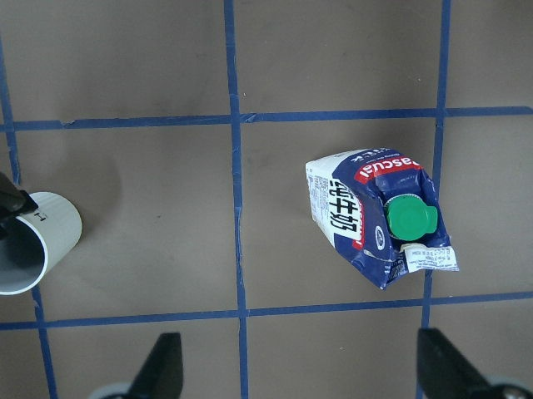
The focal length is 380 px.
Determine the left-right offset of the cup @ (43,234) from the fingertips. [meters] left by 0.219 meters
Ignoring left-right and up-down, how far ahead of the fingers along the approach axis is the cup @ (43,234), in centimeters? 19.6 centimeters
